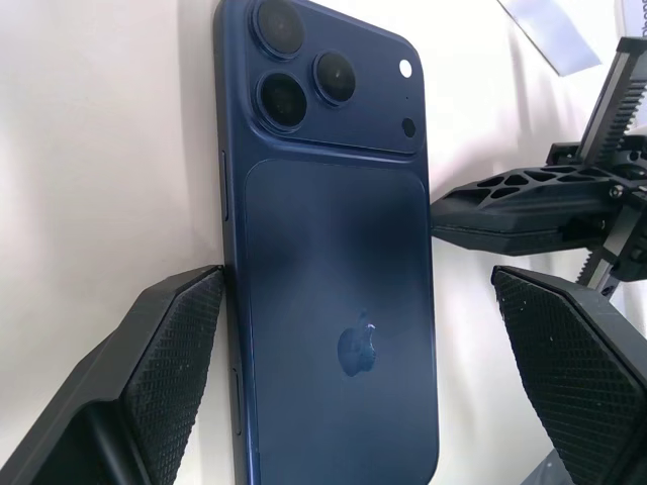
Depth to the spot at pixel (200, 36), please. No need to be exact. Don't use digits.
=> Ten centimetres.
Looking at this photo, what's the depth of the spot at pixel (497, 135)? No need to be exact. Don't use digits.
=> Nineteen centimetres.
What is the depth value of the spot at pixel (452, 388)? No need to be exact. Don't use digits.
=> Eighteen centimetres.
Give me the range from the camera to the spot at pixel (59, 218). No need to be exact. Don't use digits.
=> Nine centimetres.
